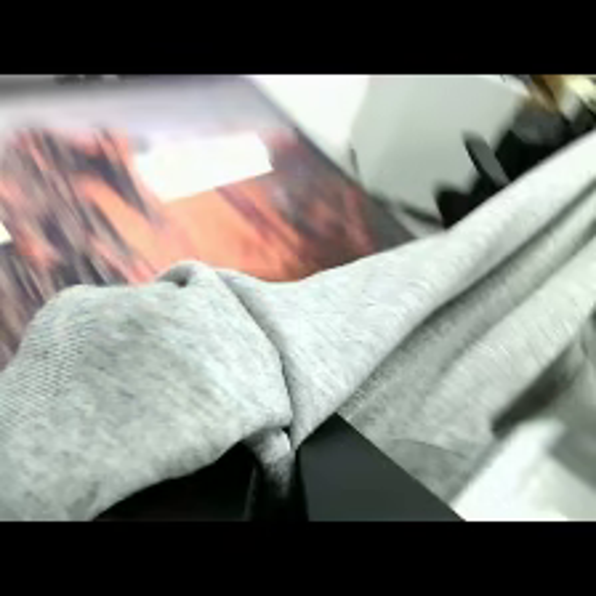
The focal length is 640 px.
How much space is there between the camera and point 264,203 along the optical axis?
1.026m

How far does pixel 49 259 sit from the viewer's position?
0.784 meters

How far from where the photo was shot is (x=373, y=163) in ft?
3.653

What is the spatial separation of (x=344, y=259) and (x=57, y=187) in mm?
439

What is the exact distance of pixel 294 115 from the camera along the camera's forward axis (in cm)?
123.3

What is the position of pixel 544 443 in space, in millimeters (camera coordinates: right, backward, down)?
(392, -940, 199)

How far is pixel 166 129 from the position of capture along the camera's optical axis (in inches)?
40.74

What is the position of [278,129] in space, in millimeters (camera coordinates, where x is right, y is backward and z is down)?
(0, -1175, -330)

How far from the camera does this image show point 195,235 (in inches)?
36.05

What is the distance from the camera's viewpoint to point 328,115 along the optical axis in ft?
4.241

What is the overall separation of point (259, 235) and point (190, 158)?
17.7 centimetres

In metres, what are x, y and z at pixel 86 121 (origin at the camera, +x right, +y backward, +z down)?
(-0.290, -0.969, -0.284)

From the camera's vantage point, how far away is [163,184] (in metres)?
0.957

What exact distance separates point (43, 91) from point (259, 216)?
0.383 meters

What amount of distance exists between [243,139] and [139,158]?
0.721 ft

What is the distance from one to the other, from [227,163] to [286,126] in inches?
7.77

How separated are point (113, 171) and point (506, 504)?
0.712 m

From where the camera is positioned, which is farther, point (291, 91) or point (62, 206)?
point (291, 91)

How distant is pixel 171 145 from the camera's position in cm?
101.7
